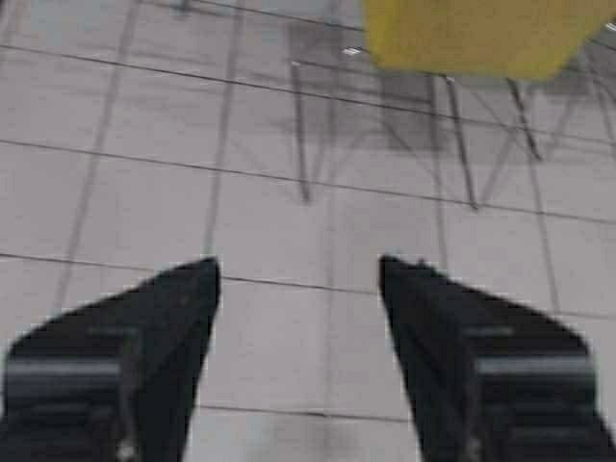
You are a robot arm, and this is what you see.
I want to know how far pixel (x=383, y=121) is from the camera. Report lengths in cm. approximately 167 centimeters
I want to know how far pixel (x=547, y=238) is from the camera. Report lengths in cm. approximately 153 centimeters
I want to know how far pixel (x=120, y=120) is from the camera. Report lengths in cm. approximately 152 centimeters
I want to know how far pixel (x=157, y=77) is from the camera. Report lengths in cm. approximately 159 centimeters
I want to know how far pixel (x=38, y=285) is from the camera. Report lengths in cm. approximately 131 centimeters
